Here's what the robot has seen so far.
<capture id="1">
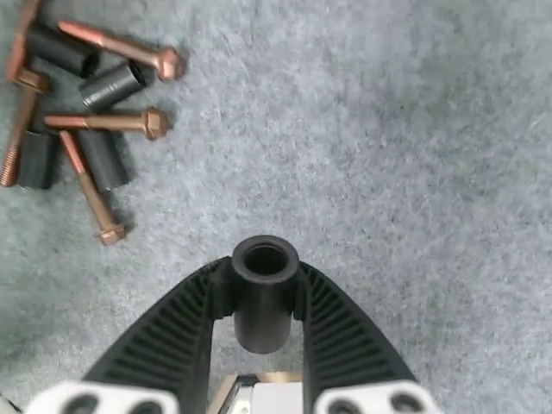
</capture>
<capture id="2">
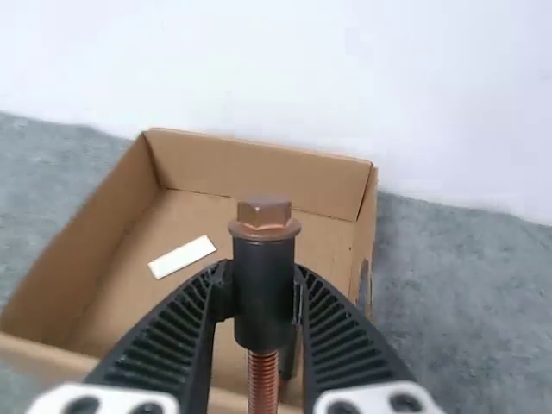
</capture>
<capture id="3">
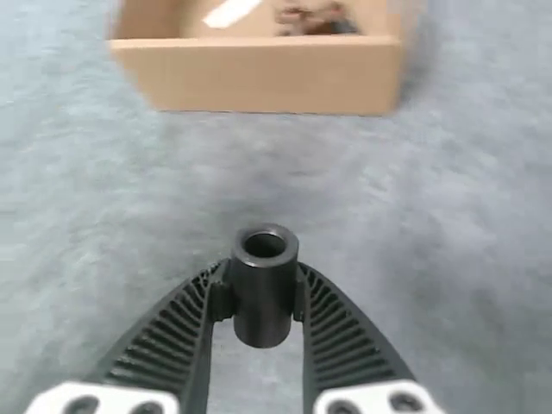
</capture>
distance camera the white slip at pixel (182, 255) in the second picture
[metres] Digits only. 0.308
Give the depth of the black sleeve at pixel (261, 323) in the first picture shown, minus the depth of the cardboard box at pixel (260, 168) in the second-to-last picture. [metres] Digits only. -0.191
